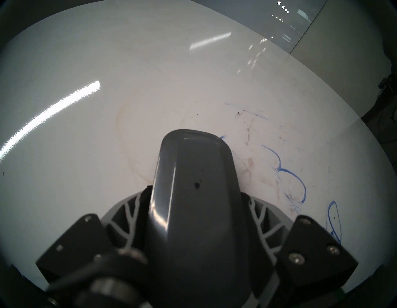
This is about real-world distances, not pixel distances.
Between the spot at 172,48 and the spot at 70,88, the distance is 18.0 cm.
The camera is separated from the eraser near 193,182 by 9.3 cm.
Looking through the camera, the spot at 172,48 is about 24.6 cm away.
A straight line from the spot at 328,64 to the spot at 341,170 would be 179.8 cm long.
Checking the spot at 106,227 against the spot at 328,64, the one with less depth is the spot at 106,227.
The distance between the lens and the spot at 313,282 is 3.6 cm.
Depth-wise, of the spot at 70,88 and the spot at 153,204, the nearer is the spot at 153,204.
